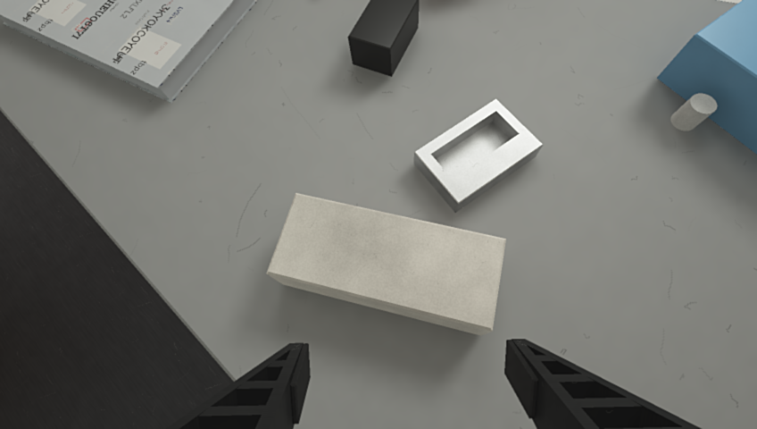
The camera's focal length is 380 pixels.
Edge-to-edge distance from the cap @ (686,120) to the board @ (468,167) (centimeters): 8.9
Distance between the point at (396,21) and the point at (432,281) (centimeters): 17.2
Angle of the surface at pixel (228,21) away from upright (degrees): 1
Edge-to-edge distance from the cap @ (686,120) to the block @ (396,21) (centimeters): 17.6
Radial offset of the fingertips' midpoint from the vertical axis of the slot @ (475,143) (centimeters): 12.7
